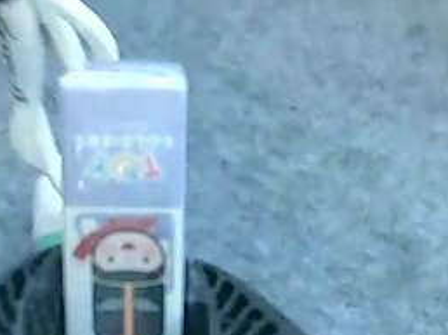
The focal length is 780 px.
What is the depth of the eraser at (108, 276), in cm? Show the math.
True size: about 1.7 cm
Opposite edges: (65, 276), (184, 276)
Size in the image = 184 - 65 = 119 px
Depth = focal length * true size / size in the image = 780 * 1.7 / 119 = 11.1 cm
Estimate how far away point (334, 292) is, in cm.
23.6
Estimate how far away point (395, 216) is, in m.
0.246
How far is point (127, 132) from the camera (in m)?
0.107
